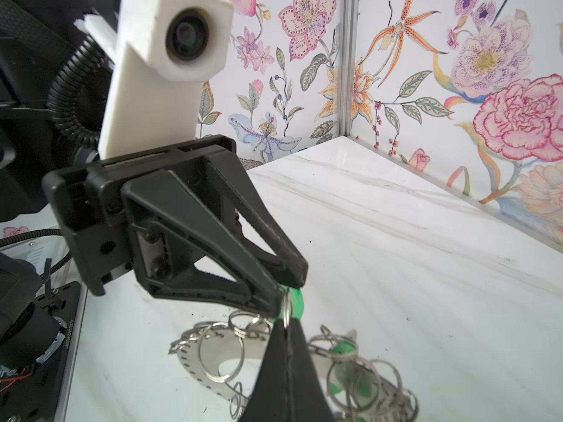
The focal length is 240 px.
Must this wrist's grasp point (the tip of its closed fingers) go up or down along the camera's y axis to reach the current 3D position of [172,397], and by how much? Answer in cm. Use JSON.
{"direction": "down", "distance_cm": 16.2}

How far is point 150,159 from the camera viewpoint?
0.122 m

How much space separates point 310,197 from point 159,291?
436 mm

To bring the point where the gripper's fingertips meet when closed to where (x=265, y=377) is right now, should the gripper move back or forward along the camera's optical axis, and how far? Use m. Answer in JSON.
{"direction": "back", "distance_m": 0.028}

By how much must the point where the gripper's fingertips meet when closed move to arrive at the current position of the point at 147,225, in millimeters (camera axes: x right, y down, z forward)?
(-61, -40, 13)

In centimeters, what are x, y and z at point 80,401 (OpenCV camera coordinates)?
(-24.4, 21.7, 30.2)

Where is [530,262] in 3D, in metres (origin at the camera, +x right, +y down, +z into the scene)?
(0.386, 0.074, 0.364)

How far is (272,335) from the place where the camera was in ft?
0.276

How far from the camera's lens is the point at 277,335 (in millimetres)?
84

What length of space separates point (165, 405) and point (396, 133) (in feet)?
2.267

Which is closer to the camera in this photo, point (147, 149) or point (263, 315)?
point (263, 315)

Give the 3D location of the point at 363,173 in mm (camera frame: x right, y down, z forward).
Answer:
(206, -90, 586)

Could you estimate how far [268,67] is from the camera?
598 millimetres

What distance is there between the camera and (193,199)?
0.109 meters

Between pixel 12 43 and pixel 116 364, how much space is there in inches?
13.93

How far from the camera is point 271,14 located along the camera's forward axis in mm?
538

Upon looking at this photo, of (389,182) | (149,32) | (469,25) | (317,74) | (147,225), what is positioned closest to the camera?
(149,32)

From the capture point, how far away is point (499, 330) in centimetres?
30.3

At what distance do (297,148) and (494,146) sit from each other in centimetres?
49.0

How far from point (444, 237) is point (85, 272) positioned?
1.600ft

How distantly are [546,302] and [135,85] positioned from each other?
0.504 m

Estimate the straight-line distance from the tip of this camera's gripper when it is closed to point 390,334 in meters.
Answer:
0.280

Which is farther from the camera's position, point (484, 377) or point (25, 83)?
point (484, 377)

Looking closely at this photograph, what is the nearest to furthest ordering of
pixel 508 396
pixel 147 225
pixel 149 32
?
pixel 149 32, pixel 147 225, pixel 508 396

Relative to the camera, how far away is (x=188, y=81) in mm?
110

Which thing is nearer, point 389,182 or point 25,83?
point 25,83

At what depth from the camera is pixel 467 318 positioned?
0.317 meters
